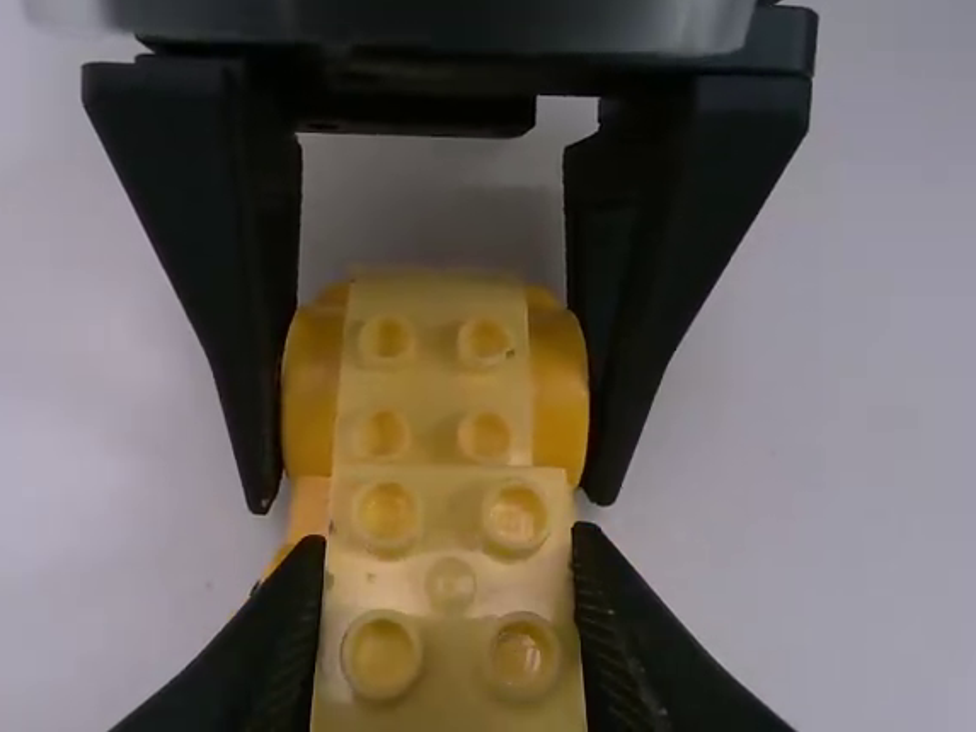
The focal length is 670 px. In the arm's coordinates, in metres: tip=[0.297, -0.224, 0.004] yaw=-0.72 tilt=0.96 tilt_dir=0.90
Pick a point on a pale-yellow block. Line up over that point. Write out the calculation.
Pale-yellow block: at (448, 649)
Going straight down, the gripper lands at: (449, 571)
Error right in the image ~ 0.001 m
Error up in the image ~ -0.011 m
Image right, in the arm's axes = (cos(yaw), sin(yaw)) = (cos(-0.72), sin(-0.72)) = (0.752, -0.659)
Image up, in the arm's axes = (-sin(yaw), cos(yaw)) = (0.659, 0.752)
Move = error right * image right + error up * image up = 0.001 * (0.752, -0.659) + (-0.011) * (0.659, 0.752) = (-0.006, -0.009) m
New position = tip + move = (0.297, -0.224) + (-0.006, -0.009) = (0.291, -0.233) m
Length of the move = sqrt((-0.006)**2 + (-0.009)**2) = 0.011 m
Lined up already (within 0.02 m)? 0.011 < 0.02, so yes
